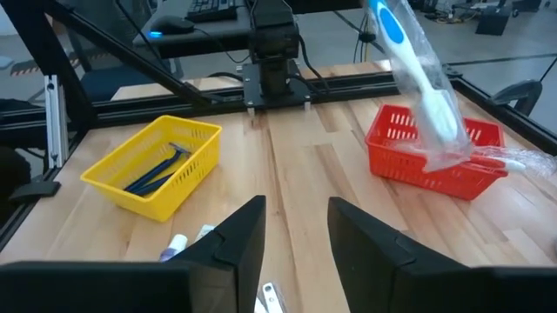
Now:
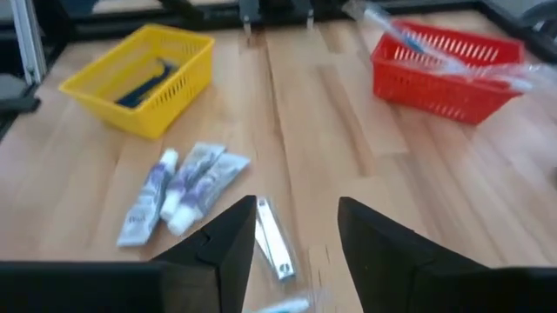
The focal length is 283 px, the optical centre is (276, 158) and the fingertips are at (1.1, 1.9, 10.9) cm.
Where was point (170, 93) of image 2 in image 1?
[181, 179]
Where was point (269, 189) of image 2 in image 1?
[275, 274]
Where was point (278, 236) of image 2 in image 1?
out of view
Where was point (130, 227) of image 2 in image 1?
out of view
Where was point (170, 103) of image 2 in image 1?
[180, 187]
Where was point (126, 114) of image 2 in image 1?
[140, 201]
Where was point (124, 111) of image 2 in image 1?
[138, 199]
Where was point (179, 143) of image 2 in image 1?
[188, 227]
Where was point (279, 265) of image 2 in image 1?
out of view
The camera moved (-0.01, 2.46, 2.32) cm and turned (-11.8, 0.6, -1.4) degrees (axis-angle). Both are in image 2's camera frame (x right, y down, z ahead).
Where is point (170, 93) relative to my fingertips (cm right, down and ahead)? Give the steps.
In image 1: (181, 179)
Lens distortion: small
Corrected for the turn = (181, 179) rotated by (11.8, -0.6, 1.4) degrees = (177, 118)
Parallax in y = 118 - 93 = 25 px
Pixels from centre = 118 - 158 = -40 px
Depth = (focal length * move down - pixels from centre * move ahead) / parallax = (283 * 2.46 - (-40) * 2.32) / 25 = (696.18 - (-92.8)) / 25 = 788.98 / 25 = 31.6 cm
Right of the camera = (x - centre x) * depth / focal length = (170 - 276) * 31.6 / 283 = -11.8 cm
Down from the camera = (y - centre y) * depth / focal length = (93 - 158) * 31.6 / 283 = -7.3 cm
Offset = (right, down, depth) - fingertips = (-11.8, -7.3, 31.6) - (1.1, 1.9, 10.9) = (-12.9, -9.2, 20.7) cm
Between the fingers? no
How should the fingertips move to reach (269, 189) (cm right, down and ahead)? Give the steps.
In image 1: (275, 274)
Lens distortion: small
Corrected for the turn = (275, 274) rotated by (11.8, -0.6, 1.4) degrees = (270, 210)
Parallax in y = 210 - 189 = 21 px
Pixels from centre = 210 - 158 = 52 px
Depth = (focal length * move down - pixels from centre * move ahead) / parallax = (283 * 2.46 - 52 * 2.32) / 21 = (696.18 - 120.64) / 21 = 575.54 / 21 = 27.4 cm
Right of the camera = (x - centre x) * depth / focal length = (269 - 276) * 27.4 / 283 = -0.7 cm
Down from the camera = (y - centre y) * depth / focal length = (189 - 158) * 27.4 / 283 = 3.0 cm
Offset = (right, down, depth) - fingertips = (-0.7, 3.0, 27.4) - (1.1, 1.9, 10.9) = (-1.8, 1.1, 16.5) cm
Between the fingers? no
